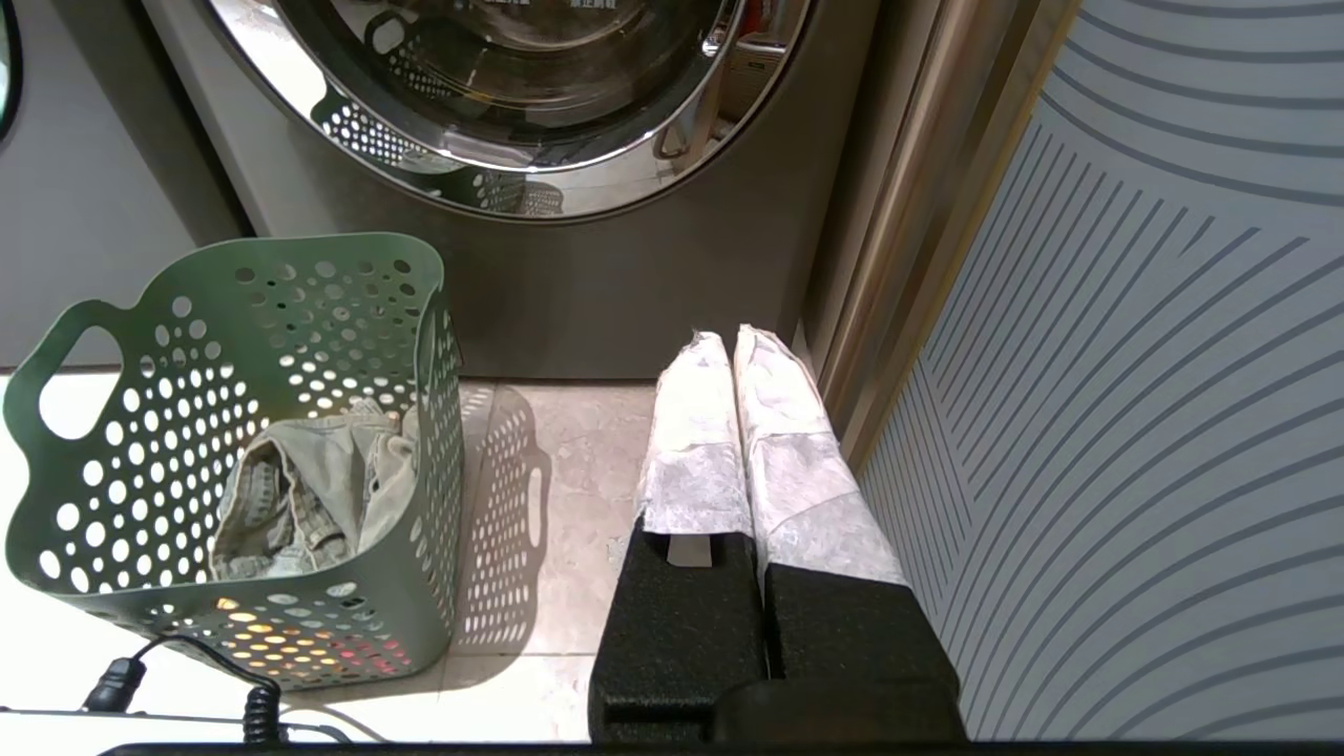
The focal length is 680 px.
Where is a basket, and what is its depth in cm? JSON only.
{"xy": [316, 305], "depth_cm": 71.9}
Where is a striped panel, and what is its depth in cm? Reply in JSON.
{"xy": [1156, 368], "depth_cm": 28.6}
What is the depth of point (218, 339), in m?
0.681
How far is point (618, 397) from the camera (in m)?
0.933
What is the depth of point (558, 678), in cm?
67.5
